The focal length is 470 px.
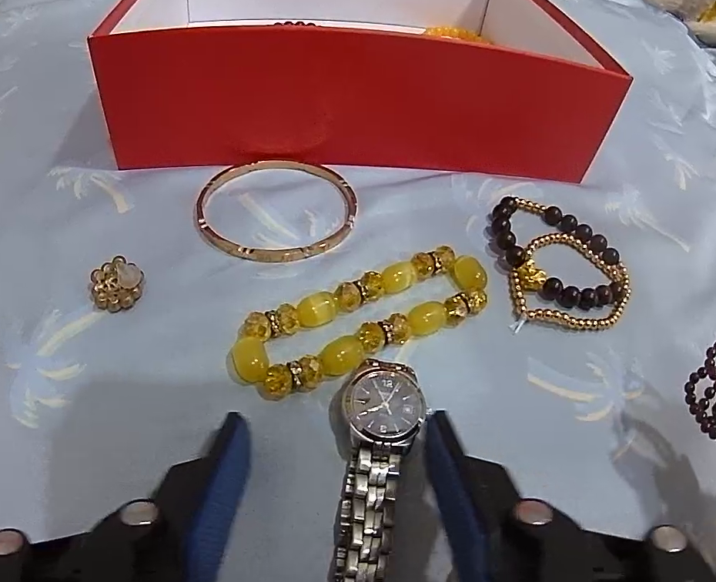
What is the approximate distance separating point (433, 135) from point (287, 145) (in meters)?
0.062

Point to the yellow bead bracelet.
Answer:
(357, 323)

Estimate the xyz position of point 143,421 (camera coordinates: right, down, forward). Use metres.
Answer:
(-0.061, 0.037, 0.122)

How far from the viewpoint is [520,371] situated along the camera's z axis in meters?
0.149

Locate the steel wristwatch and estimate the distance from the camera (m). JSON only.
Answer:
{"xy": [373, 493], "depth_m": 0.113}

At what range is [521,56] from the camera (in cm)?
16.2

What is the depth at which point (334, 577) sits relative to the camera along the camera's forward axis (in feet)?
0.336

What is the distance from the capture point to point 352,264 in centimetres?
16.8

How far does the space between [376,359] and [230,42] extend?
120mm

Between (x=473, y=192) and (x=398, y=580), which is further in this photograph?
(x=473, y=192)

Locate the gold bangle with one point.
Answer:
[276, 223]

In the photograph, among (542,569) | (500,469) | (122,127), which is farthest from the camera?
(122,127)

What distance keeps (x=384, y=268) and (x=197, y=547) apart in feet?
0.385

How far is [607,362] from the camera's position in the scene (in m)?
0.155

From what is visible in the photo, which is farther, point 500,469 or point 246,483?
point 246,483

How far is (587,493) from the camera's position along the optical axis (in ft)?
0.408

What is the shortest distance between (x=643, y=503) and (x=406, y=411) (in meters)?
0.088

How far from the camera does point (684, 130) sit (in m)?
0.300

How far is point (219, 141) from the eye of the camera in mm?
183

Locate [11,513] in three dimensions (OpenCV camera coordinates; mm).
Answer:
(-97, 63, 96)
